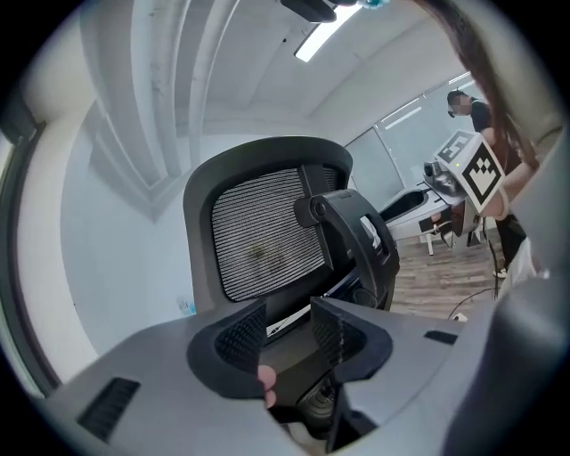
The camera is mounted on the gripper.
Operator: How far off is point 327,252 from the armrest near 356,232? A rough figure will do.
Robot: I'd say 6 cm.
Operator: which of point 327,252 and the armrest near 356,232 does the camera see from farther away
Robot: Point 327,252 is deeper.
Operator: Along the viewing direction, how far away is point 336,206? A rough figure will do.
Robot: 12 cm from the camera.
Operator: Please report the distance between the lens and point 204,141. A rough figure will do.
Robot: I'd estimate 121 cm.
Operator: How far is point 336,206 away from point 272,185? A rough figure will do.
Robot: My estimate is 7 cm.
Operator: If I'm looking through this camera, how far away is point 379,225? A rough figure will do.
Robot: Point 379,225 sits about 13 cm away.
